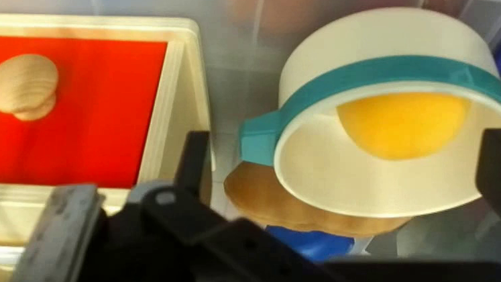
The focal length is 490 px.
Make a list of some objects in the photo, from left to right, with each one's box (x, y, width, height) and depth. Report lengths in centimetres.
brown toy: [224, 162, 186, 76]; 31.5 cm
yellow toy food: [337, 93, 133, 67]; 24.1 cm

